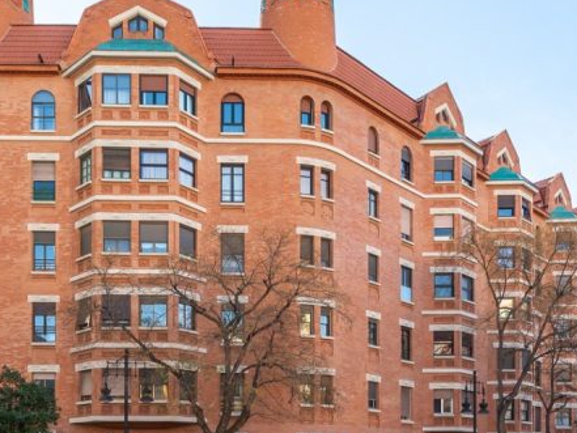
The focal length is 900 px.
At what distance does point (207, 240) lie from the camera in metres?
40.4

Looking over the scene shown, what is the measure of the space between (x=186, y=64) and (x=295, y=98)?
5.50 metres

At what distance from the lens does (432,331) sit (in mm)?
50141

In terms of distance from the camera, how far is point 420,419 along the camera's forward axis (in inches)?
1913

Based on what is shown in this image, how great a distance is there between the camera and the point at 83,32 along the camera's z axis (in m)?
42.4

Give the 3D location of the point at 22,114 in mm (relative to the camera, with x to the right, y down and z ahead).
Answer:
(-12272, -4678, 42227)

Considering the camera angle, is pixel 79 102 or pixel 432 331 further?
pixel 432 331

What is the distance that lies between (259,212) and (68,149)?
9.21 metres

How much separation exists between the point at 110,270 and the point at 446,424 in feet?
69.6

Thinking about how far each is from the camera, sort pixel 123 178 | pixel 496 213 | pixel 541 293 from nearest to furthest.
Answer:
pixel 123 178 < pixel 541 293 < pixel 496 213

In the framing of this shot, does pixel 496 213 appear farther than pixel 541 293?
Yes

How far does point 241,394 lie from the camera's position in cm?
3869

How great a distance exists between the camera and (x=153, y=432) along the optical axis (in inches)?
1543

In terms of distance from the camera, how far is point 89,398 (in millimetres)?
38564

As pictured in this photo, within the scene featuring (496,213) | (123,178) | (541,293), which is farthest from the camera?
(496,213)

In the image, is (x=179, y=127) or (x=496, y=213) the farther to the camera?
(x=496, y=213)

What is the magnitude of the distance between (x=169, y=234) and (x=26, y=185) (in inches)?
297

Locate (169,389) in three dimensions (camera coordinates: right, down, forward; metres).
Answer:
(-5.06, 7.32, 37.89)

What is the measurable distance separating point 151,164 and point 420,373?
1944cm

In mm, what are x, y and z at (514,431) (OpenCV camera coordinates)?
(13836, 13106, 54516)

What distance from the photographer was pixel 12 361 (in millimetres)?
40121

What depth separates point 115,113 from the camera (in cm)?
4012

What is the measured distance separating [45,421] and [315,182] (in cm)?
1640
